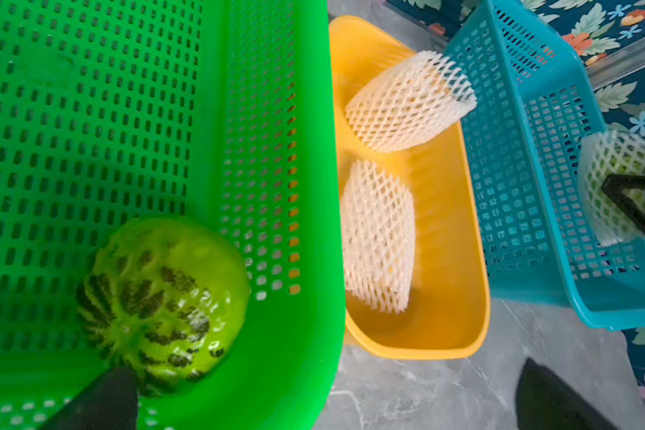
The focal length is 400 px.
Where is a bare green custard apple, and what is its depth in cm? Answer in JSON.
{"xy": [162, 303], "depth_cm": 16.0}
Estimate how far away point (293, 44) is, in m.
0.245
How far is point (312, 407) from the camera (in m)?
0.162
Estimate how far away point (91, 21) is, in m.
0.255
